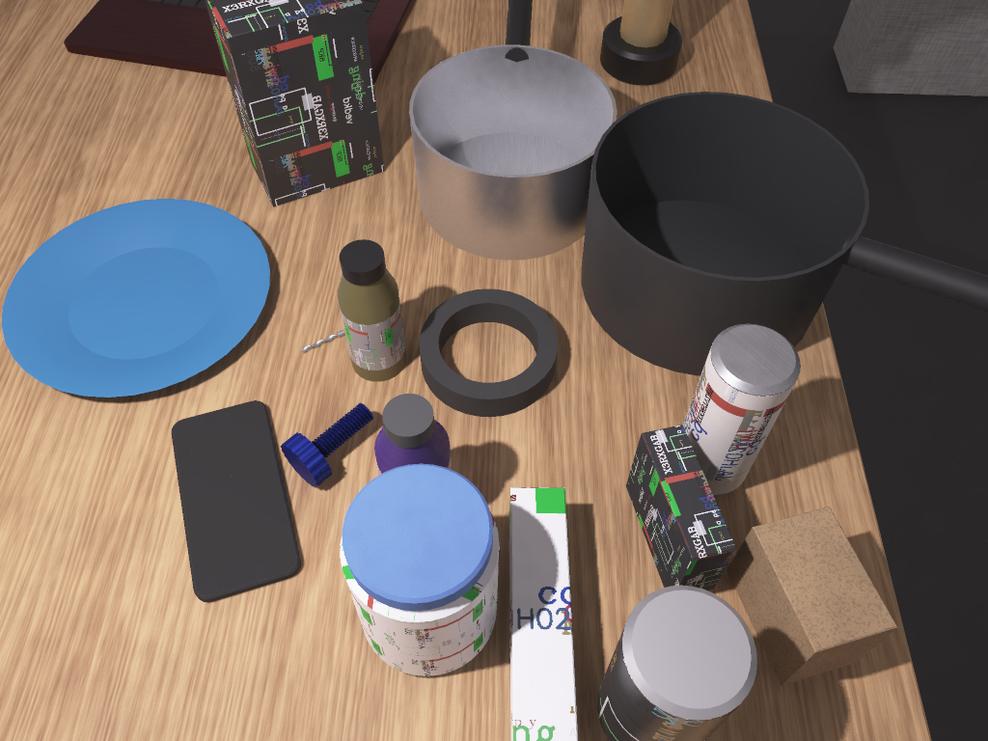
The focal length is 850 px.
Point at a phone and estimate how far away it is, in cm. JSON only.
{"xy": [233, 502], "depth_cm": 58.5}
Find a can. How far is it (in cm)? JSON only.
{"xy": [739, 400], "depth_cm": 50.3}
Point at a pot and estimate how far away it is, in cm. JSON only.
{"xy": [508, 133], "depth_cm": 81.8}
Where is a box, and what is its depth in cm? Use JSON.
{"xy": [301, 91], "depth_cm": 68.6}
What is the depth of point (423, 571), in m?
0.436
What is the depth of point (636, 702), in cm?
42.3
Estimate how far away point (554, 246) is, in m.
0.726
